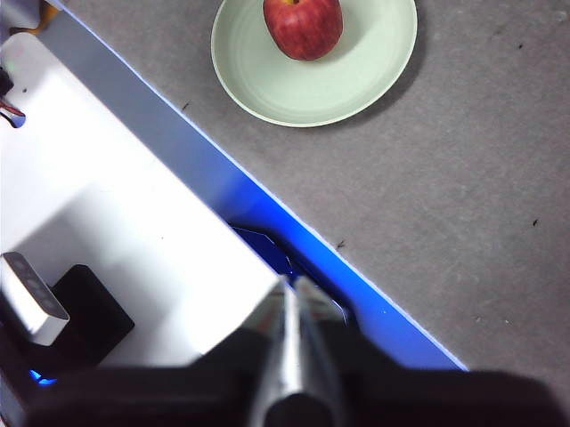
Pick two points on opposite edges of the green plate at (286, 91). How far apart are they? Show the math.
Physical span ≈ 18.9 cm
Opposite edges: (214, 63), (406, 63)
Span in pixels = 406 − 214 = 192 px
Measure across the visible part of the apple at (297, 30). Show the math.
Physical span ≈ 6.8 cm
Opposite edges: (269, 30), (342, 30)
Span in pixels = 342 − 269 = 73 px
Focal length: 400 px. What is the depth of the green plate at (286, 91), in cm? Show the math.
Depth = focal length × physical span ÷ span in pixels = 400 × 18.9 ÷ 192 = 39.4 cm
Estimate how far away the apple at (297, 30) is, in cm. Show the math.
Depth = focal length × physical span ÷ span in pixels = 400 × 6.8 ÷ 73 = 37.3 cm
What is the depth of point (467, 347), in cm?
33.0
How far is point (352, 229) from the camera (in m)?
0.37
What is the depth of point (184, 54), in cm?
44.0
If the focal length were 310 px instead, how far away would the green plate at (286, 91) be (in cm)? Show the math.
Depth = focal length × physical span ÷ span in pixels = 310 × 18.9 ÷ 192 = 30.5 cm
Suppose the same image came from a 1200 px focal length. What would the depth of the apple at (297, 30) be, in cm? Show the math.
Depth = focal length × physical span ÷ span in pixels = 1200 × 6.8 ÷ 73 = 111.8 cm
